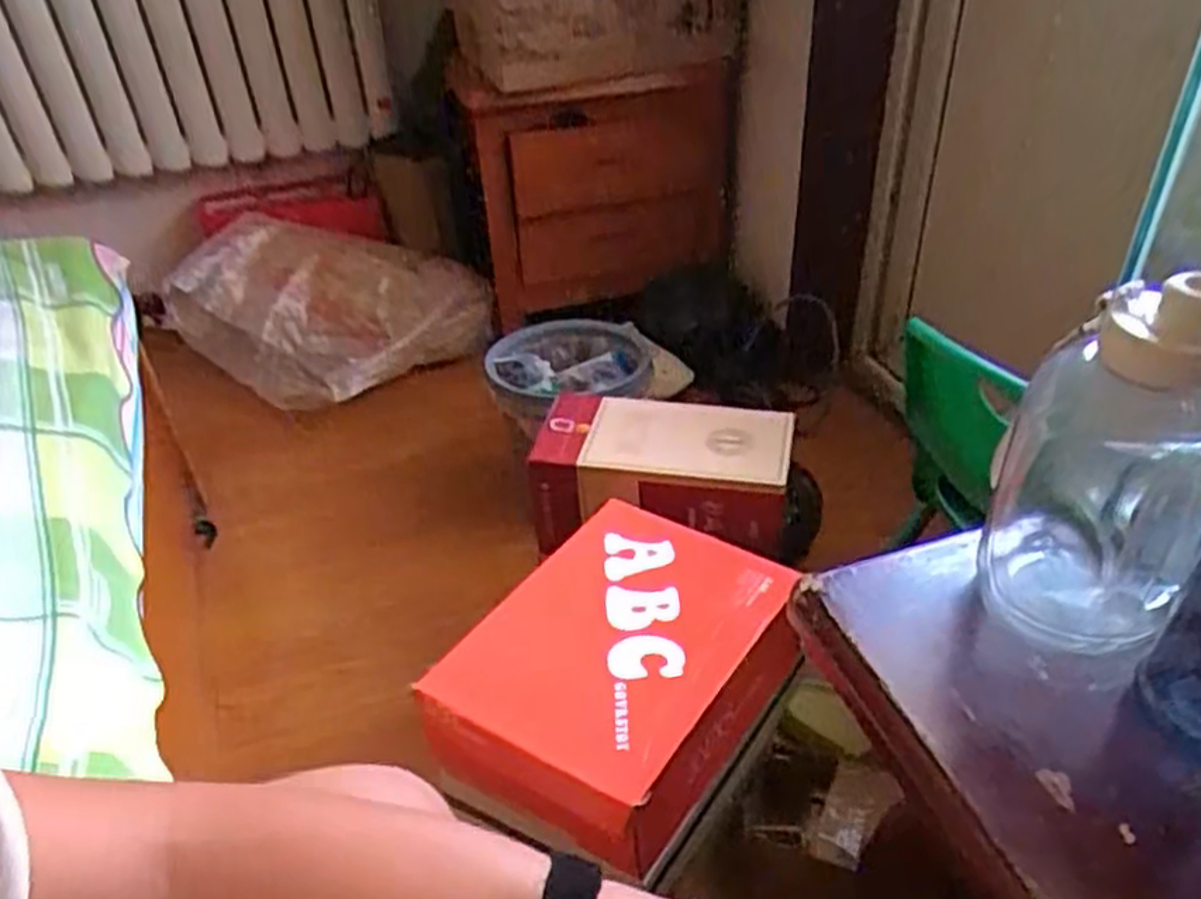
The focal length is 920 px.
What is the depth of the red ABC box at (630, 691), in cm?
84.9
